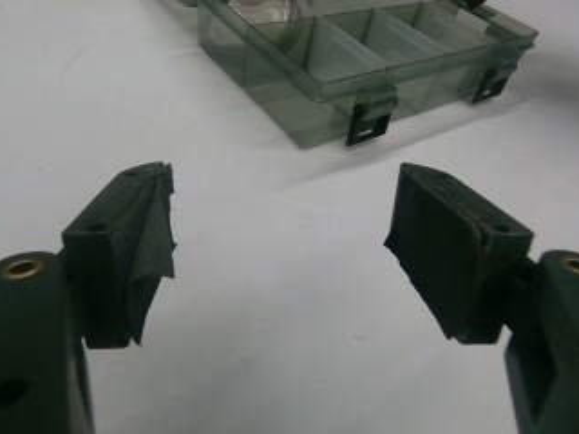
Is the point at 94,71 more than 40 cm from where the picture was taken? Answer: No
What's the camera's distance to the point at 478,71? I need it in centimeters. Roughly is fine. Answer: 26 cm
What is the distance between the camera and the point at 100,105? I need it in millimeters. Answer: 208 mm
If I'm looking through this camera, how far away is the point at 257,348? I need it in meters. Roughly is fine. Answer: 0.14 m
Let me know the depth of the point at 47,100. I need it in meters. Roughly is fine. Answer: 0.20 m
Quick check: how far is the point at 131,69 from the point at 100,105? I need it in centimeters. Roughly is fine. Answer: 4 cm
